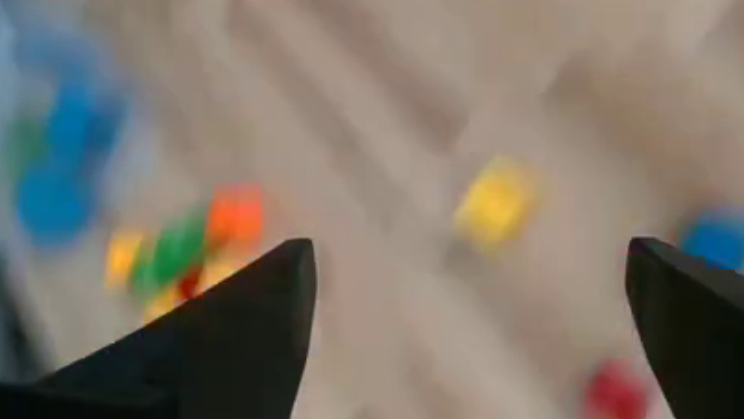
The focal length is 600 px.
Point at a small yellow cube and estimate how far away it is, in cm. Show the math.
Location: (493, 211)
Endpoints: (469, 240), (523, 170)
Size in the image = √((523 − 469)² + (240 − 170)²) = 88 px
Physical size ≈ 5.6 cm
Depth = focal length × physical size / size in the image = 600 × 5.6 / 88 = 38.2 cm
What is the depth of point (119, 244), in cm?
48.5
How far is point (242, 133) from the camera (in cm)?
46.4
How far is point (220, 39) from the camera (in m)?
0.486
